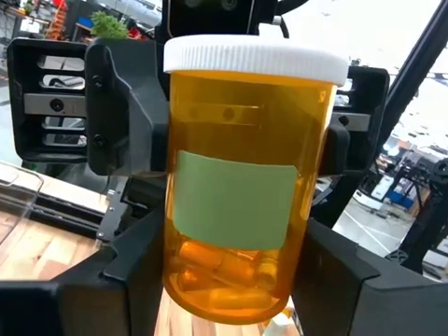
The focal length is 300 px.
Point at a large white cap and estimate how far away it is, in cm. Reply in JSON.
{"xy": [249, 54], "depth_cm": 6.4}
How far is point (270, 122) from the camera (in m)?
0.069
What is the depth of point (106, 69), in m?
0.118
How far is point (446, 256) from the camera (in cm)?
406.0
